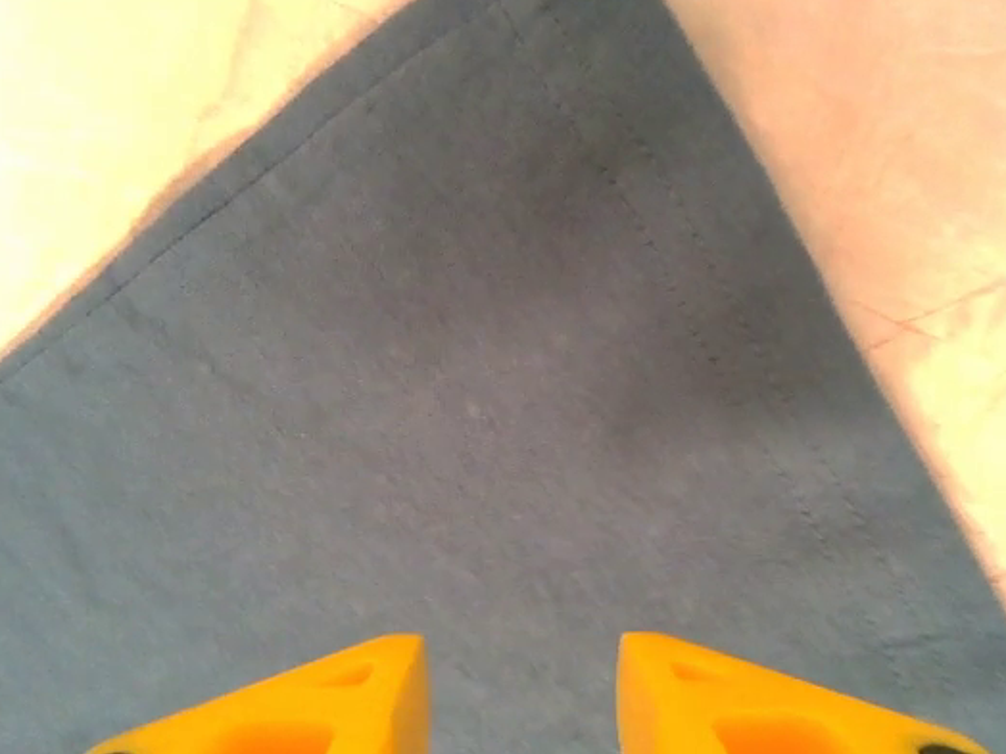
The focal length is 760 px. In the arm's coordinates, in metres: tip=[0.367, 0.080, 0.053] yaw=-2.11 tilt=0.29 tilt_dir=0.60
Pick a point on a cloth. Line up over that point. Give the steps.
Cloth: at (484, 367)
Going straight down, the gripper lands at: (581, 514)
Error right in the picture: about -0.017 m
Error up in the picture: about 0.026 m
Picture right, in the arm's axes = (cos(yaw), sin(yaw)) = (cos(-2.11), sin(-2.11)) = (-0.513, -0.858)
Picture up, in the arm's axes = (-sin(yaw), cos(yaw)) = (0.858, -0.513)
Move = error right * picture right + error up * picture up = -0.017 * (-0.513, -0.858) + 0.026 * (0.858, -0.513) = (0.031, 0.001) m
Goal = tip + move = (0.367, 0.080) + (0.031, 0.001) = (0.398, 0.081) m
Length of the move = sqrt(0.031^2 + 0.001^2) = 0.031 m
Lined up to begin with (within 0.02 m)? 0.031 >= 0.02, so no
